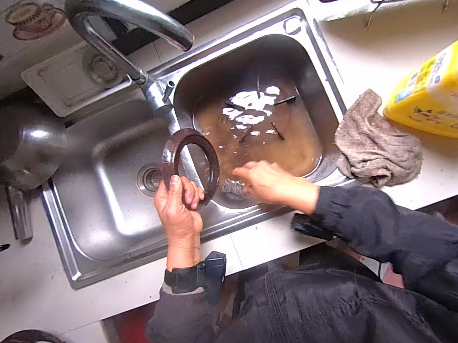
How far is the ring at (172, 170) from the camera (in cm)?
40.6
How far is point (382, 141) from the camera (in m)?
0.413
